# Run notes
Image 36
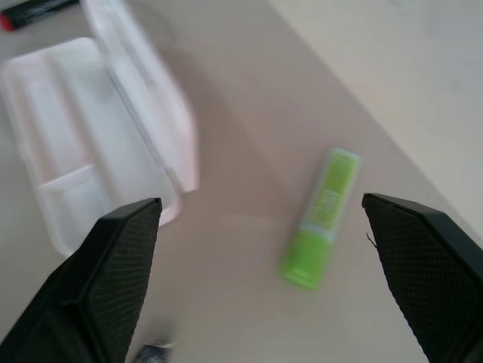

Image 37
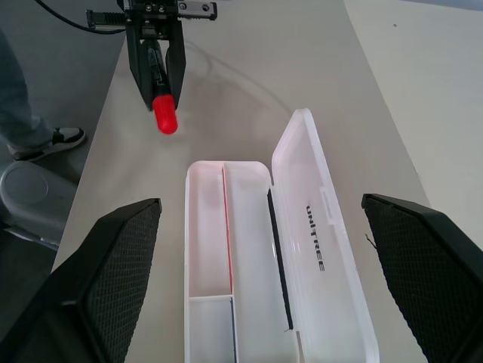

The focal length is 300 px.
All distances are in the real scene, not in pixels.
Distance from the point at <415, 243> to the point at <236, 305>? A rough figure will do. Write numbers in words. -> Twenty-two centimetres.
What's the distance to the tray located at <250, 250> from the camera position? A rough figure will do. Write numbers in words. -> Thirty centimetres.
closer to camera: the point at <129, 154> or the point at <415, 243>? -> The point at <415, 243>.
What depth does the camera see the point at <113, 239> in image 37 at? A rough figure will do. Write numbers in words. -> Seven centimetres.
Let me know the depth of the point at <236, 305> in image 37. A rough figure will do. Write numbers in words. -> Twenty-seven centimetres.
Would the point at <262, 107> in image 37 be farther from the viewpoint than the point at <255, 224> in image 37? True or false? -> True.
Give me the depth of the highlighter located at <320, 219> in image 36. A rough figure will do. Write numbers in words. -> Twenty-four centimetres.
